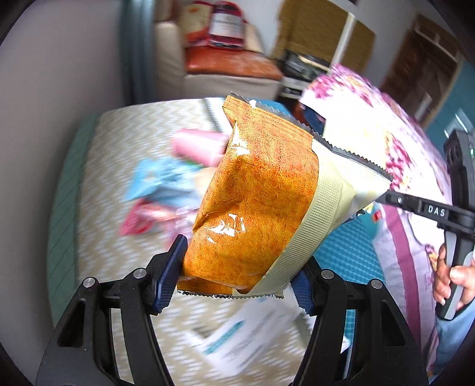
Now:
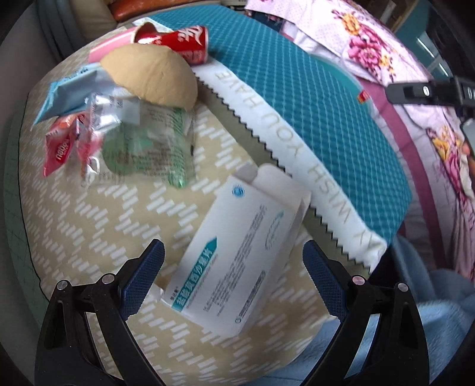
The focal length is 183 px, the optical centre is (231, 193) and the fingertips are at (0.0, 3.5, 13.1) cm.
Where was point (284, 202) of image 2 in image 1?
[287, 308]
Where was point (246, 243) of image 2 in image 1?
[259, 327]
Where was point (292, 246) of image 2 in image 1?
[283, 333]
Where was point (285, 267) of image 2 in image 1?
[275, 344]
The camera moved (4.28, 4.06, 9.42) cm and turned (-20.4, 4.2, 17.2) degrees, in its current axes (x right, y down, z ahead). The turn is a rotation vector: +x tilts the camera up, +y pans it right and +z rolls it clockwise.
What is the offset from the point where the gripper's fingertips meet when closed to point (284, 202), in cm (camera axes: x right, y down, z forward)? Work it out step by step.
In image 1: (287, 308)
Lens distortion: too large to triangulate
Depth ≈ 14.9 cm
Right of the camera = (x − centre x) × depth ÷ focal length = (284 − 231) × 14.9 ÷ 183 = 4.3 cm
Down from the camera = (y − centre y) × depth ÷ focal length = (202 − 193) × 14.9 ÷ 183 = 0.7 cm
From the fingertips = (right, down, depth) − fingertips = (4.3, 0.7, 14.9) − (0.0, 3.5, 13.1) = (4.3, -2.8, 1.8) cm
Would closing now pinch that exact spot? no
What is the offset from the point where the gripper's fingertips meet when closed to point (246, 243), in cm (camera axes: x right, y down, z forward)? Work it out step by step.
In image 1: (259, 327)
Lens distortion: too large to triangulate
Depth ≈ 12.1 cm
Right of the camera = (x − centre x) × depth ÷ focal length = (246 − 231) × 12.1 ÷ 183 = 1.0 cm
Down from the camera = (y − centre y) × depth ÷ focal length = (243 − 193) × 12.1 ÷ 183 = 3.3 cm
From the fingertips = (right, down, depth) − fingertips = (1.0, 3.3, 12.1) − (0.0, 3.5, 13.1) = (1.0, -0.2, -1.0) cm
Would closing now pinch that exact spot? yes
